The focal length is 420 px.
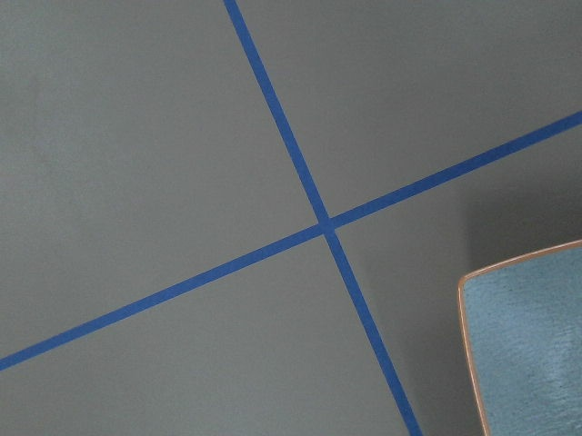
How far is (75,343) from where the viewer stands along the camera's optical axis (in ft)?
1.296

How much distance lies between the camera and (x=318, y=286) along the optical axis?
37.2cm

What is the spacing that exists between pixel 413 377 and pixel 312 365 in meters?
0.088

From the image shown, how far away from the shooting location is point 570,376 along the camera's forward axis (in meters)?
0.314

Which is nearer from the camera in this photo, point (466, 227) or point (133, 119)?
point (466, 227)

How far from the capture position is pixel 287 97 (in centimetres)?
37.1

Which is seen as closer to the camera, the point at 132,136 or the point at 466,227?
the point at 466,227

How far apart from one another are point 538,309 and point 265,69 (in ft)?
0.952

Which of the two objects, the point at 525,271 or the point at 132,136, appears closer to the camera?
the point at 525,271

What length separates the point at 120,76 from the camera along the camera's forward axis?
15.12 inches

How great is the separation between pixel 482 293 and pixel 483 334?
30mm

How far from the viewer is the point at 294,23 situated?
368 mm

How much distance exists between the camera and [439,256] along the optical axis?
36.1 cm

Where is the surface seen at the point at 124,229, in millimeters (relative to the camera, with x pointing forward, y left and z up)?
(388, 153, -9)

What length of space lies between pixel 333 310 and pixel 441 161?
159 mm

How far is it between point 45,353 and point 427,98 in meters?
0.420

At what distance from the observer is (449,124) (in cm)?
35.8

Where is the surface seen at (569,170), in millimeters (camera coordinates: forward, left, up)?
(350, -232, 41)

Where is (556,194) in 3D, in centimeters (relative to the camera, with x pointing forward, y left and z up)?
(35.1, -22.1, 2.1)

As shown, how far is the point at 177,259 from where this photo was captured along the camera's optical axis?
38.4 cm

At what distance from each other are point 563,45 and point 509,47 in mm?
43
